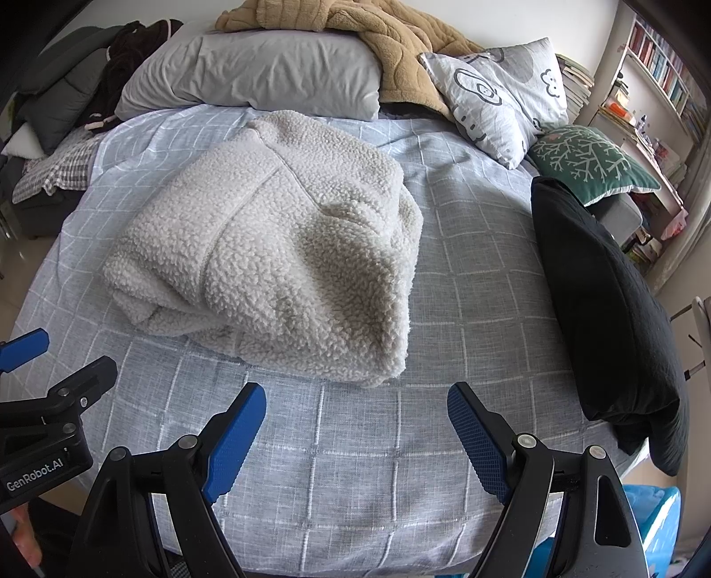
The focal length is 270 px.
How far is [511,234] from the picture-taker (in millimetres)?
341

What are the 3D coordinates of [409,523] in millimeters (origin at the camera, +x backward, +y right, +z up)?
(-166, 41, -166)

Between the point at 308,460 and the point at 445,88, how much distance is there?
0.74m

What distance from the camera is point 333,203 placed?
0.20 metres

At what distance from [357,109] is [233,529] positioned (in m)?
0.68

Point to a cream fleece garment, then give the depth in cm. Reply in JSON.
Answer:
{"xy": [275, 249], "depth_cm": 15.5}

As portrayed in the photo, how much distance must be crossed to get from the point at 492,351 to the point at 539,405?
0.08 meters

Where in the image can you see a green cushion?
(586, 160)

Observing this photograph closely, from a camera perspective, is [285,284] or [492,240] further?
[492,240]

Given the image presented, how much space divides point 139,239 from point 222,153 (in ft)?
0.40

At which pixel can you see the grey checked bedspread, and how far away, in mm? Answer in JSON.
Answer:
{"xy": [466, 311], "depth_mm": 271}

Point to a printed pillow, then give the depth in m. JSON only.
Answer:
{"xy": [497, 97], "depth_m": 0.463}

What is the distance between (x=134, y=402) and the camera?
18.0 cm

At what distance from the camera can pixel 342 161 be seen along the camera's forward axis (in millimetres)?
245

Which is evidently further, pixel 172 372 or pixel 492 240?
pixel 492 240

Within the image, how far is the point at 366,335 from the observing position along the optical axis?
143 millimetres

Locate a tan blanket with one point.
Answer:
[400, 49]

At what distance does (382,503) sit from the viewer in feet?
0.56

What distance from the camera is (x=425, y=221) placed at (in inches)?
14.23

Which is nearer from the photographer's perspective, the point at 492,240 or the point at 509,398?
the point at 509,398

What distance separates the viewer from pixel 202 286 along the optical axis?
5.49 inches

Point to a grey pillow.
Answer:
[267,76]

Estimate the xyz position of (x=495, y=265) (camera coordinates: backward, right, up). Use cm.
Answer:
(-30.7, 17.1, 5.6)
